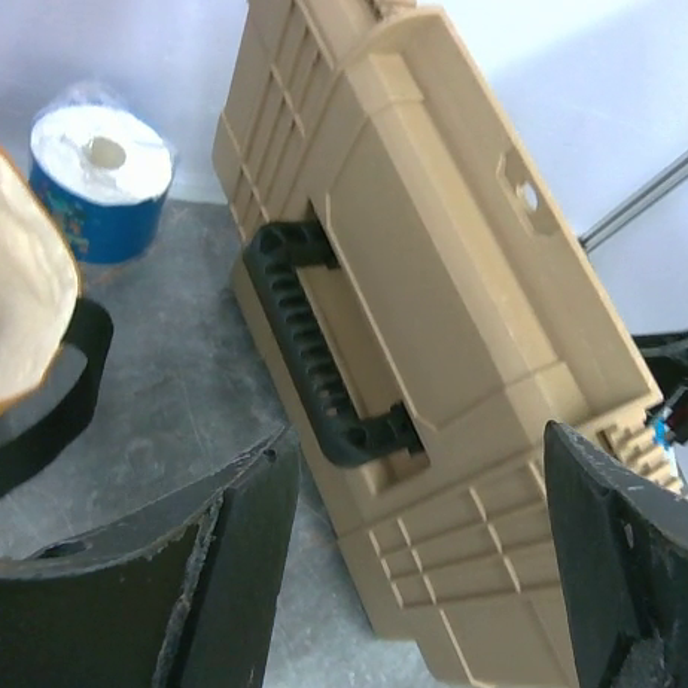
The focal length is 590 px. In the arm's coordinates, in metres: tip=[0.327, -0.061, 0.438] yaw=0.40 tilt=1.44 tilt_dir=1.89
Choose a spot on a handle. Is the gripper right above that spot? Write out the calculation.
Handle: pixel (352, 440)
Where the gripper would land: (152, 626)
Offset right in the image: about 0.037 m
Offset up in the image: about 0.057 m
Image right, in the arm's axes = (cos(yaw), sin(yaw)) = (cos(0.40), sin(0.40)) = (0.921, 0.389)
Image up, in the arm's axes = (-sin(yaw), cos(yaw)) = (-0.389, 0.921)
Move = offset right * image right + offset up * image up = 0.037 * (0.921, 0.389) + 0.057 * (-0.389, 0.921) = (0.012, 0.067) m
New position = tip + move = (0.327, -0.061) + (0.012, 0.067) = (0.339, 0.006) m
Length of the move = sqrt(0.012^2 + 0.067^2) = 0.068 m
Lined up (within 0.02 m)? 0.068 >= 0.02, so no
